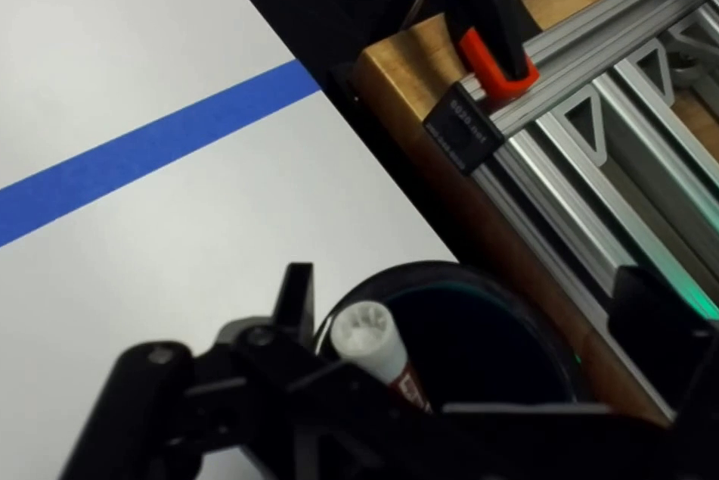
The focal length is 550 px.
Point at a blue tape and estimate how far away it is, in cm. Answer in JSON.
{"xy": [86, 175], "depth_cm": 25.5}
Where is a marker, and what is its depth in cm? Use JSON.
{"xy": [373, 340], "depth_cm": 15.6}
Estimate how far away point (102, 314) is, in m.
0.234
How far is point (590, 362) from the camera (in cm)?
29.2
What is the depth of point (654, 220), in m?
0.311
